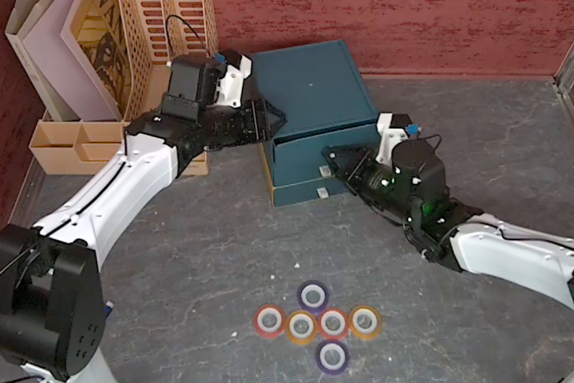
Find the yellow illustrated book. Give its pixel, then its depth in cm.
(100, 30), 100.6 cm
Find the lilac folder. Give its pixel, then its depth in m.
(69, 91), 0.977 m
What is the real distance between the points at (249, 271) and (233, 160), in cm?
24.5
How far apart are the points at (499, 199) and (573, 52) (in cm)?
41.6
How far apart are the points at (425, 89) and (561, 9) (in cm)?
32.9
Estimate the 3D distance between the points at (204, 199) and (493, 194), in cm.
57.4
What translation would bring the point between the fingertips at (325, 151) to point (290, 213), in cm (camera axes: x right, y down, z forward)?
-5.8, 12.5, 13.0
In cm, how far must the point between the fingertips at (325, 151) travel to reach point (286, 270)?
23.4
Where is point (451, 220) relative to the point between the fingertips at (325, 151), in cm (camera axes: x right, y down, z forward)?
15.1, 8.1, -19.4
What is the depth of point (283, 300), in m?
0.899
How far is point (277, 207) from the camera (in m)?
1.004
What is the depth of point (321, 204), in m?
1.013
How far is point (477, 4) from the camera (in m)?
1.121
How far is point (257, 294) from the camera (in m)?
0.906
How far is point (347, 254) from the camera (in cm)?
95.5
